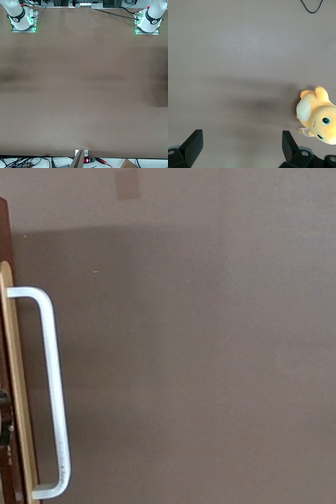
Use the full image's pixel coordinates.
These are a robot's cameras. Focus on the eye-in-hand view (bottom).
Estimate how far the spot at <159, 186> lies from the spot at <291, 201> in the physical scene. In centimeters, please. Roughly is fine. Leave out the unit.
13
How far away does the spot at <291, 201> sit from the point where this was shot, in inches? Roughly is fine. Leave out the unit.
20
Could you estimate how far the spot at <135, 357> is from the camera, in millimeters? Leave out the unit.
521
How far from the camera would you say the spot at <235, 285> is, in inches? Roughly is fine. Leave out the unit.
20
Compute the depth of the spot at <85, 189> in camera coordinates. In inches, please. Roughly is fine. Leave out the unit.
19
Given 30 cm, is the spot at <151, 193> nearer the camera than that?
no
